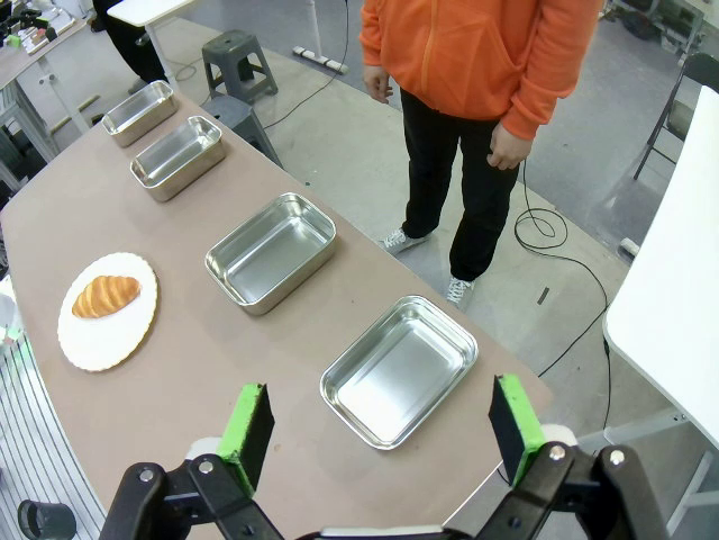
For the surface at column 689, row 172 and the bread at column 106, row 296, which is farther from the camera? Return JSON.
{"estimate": "surface at column 689, row 172"}
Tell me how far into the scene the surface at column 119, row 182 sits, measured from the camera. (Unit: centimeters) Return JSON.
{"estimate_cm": 76}
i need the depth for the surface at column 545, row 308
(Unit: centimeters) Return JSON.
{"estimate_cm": 152}
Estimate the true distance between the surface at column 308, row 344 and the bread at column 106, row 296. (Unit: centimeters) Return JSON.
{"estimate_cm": 36}
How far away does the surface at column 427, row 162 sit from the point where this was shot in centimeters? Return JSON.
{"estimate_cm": 123}
